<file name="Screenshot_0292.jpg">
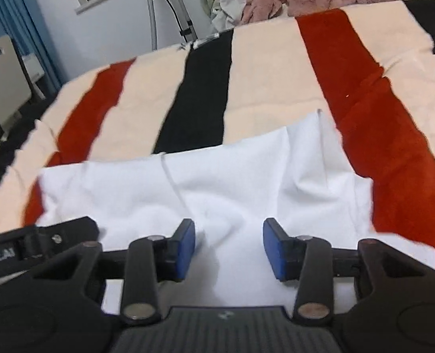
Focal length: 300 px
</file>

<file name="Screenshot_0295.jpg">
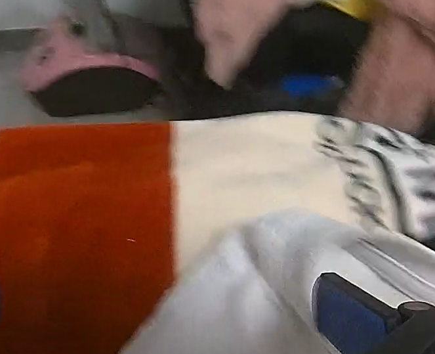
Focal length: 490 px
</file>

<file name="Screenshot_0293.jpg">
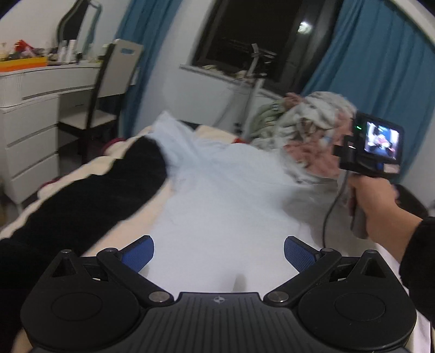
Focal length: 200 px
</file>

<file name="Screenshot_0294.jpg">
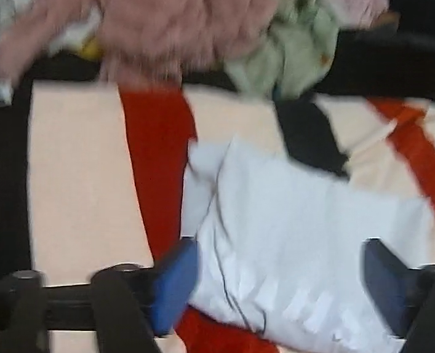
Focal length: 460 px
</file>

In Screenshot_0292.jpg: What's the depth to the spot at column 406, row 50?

About 31.8 cm.

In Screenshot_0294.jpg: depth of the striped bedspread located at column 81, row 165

It's roughly 46.8 cm from the lens.

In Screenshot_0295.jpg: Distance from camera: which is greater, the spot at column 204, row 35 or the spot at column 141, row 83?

The spot at column 141, row 83 is farther.

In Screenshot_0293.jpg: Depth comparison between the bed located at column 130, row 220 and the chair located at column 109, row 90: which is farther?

Probably the chair.

